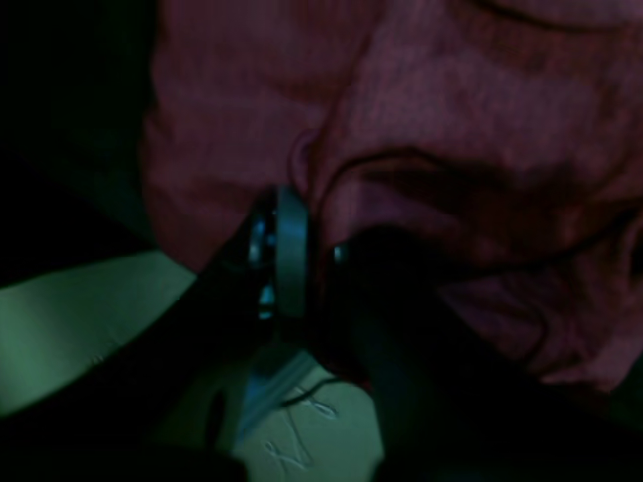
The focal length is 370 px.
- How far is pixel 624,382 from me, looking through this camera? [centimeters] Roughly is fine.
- around 15cm
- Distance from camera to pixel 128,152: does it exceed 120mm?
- yes
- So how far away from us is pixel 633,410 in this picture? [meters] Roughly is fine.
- around 0.15m
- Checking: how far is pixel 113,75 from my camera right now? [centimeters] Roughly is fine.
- around 23cm
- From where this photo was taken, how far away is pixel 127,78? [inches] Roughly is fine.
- around 9in
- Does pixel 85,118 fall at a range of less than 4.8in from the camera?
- no
